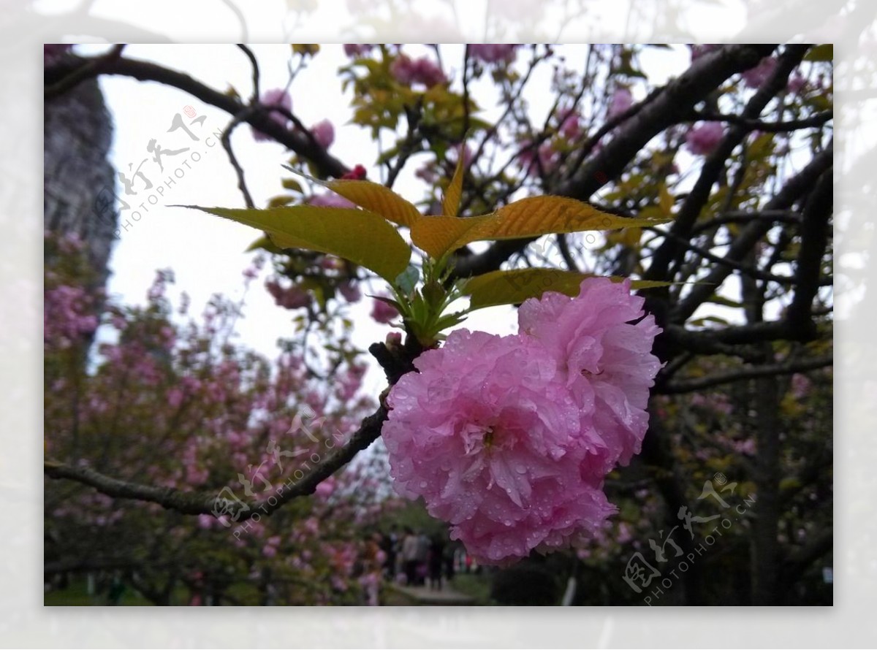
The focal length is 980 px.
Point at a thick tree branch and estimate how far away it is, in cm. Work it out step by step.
Location: (282, 491)
Edge pixels: (48, 475), (422, 350)
Span in the image = sqrt((422 - 48)**2 + (475 - 350)**2) = 394 px
True span ~ 14.7 cm
Distance = focal length * true span / span in the image = 980 * 14.7 / 394 = 36.6 cm
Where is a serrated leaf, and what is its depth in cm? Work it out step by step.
Location: (518, 223)
Edge pixels: (411, 235), (667, 219)
Span in the image = sqrt((667 - 411)**2 + (235 - 219)**2) = 256 px
True span ~ 7.8 cm
Distance = focal length * true span / span in the image = 980 * 7.8 / 256 = 29.9 cm
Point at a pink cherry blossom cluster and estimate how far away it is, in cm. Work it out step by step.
Location: (527, 422)
Edge pixels: (433, 514), (643, 301)
Span in the image = sqrt((643 - 433)**2 + (514 - 301)**2) = 299 px
True span ~ 9.1 cm
Distance = focal length * true span / span in the image = 980 * 9.1 / 299 = 29.8 cm
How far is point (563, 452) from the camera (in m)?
0.28
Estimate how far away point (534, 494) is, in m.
0.30
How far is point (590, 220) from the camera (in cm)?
29.5
